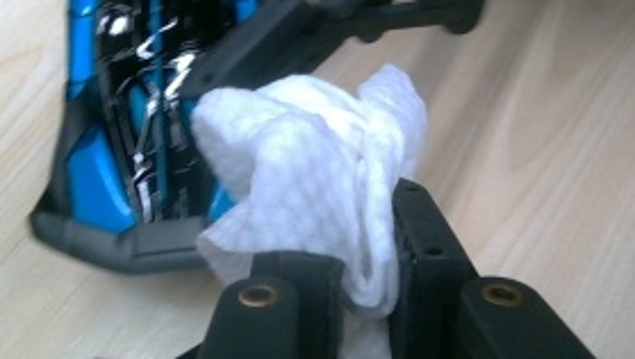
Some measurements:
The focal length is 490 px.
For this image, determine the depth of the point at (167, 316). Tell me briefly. Looks like 15 centimetres.
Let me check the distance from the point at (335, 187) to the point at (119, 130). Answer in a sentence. They're about 9 centimetres apart.
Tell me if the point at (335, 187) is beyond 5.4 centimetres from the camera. yes
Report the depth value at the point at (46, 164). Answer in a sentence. It's roughly 16 centimetres from the lens.
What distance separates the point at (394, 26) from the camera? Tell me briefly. Close to 11 centimetres.
